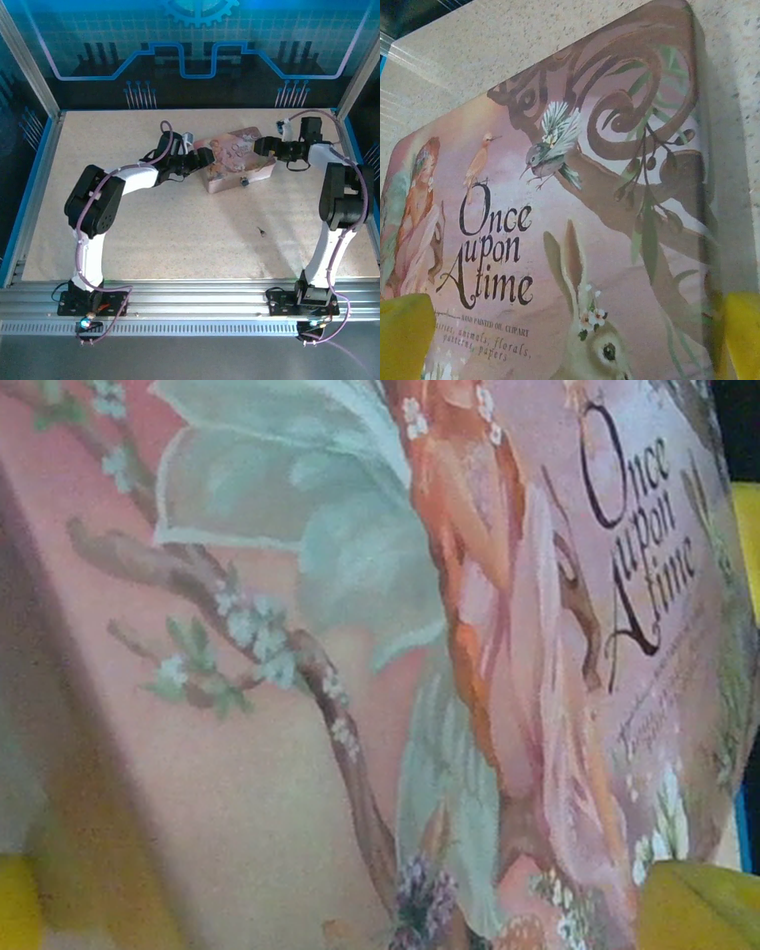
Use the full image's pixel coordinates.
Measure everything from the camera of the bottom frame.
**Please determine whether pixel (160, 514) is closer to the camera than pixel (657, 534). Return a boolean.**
True

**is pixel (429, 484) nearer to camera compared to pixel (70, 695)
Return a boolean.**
False

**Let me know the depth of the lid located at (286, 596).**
83 millimeters.

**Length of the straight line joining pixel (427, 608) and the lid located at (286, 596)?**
27 millimeters.

